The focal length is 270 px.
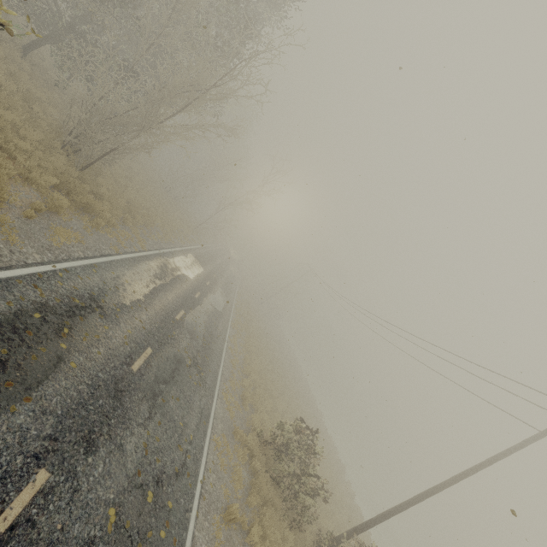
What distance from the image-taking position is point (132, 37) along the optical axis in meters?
17.4

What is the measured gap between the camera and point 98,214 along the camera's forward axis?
12.7m

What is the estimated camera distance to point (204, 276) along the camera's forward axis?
23812mm

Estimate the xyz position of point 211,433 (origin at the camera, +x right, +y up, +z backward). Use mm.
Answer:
(-2267, -5864, -10008)

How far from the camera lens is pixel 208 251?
34.6 metres

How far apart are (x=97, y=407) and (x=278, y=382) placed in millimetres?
20951

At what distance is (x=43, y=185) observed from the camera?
9711mm

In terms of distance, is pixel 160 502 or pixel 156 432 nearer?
pixel 160 502

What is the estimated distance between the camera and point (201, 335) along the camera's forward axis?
47.6 feet

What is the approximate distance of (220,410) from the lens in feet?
38.8

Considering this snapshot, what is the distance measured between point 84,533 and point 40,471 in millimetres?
1232

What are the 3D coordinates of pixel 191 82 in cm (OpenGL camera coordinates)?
(-384, 890, -1274)

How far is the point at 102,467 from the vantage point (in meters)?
5.35

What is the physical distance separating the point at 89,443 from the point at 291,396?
2309cm

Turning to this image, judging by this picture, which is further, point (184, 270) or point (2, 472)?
point (184, 270)

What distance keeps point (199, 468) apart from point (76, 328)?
533cm

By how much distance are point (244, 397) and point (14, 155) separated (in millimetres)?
14415

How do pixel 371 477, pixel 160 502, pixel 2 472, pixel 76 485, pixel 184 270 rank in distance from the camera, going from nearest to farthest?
1. pixel 2 472
2. pixel 76 485
3. pixel 160 502
4. pixel 184 270
5. pixel 371 477

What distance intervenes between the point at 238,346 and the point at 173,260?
26.4 ft

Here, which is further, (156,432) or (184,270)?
(184,270)

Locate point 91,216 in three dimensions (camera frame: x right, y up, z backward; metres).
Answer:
(-7.99, 2.50, -12.03)

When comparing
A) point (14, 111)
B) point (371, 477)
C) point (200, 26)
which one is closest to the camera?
point (14, 111)

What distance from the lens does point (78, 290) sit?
26.1 feet
